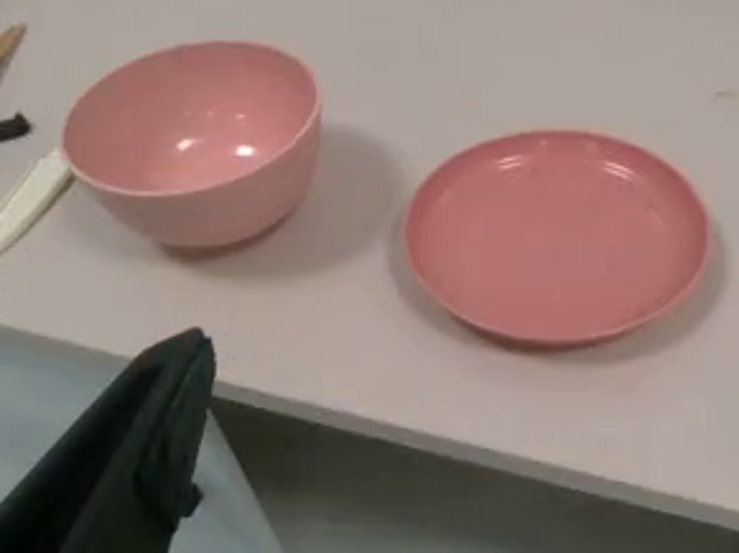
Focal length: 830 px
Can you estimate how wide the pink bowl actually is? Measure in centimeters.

14.4 cm.

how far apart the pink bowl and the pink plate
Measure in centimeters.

23.8 cm.

